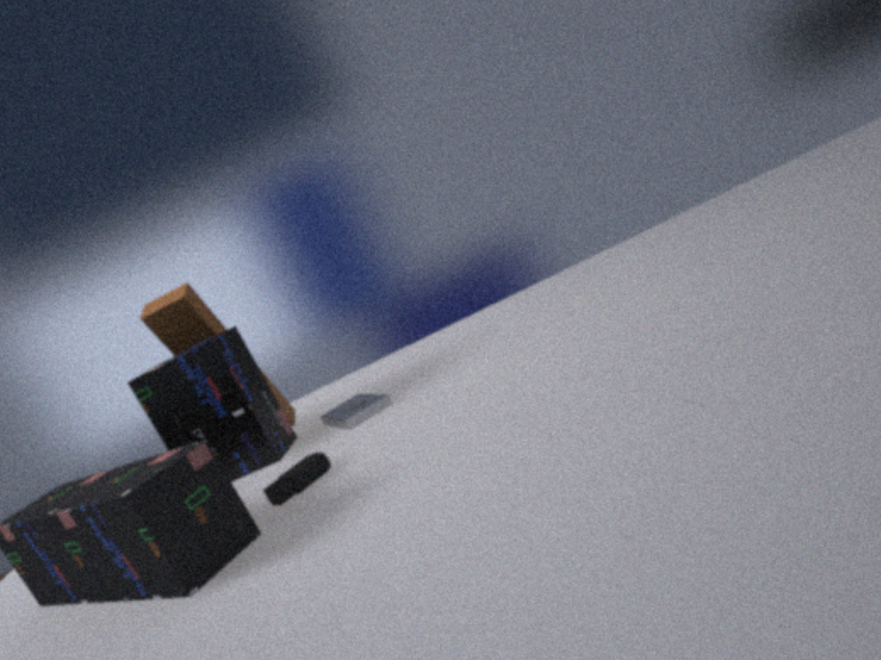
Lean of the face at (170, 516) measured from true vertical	0 degrees
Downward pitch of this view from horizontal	9 degrees
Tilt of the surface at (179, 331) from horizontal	65 degrees
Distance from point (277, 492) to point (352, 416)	14.7 cm
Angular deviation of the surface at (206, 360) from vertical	0 degrees
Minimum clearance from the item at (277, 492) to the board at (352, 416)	8.4 cm
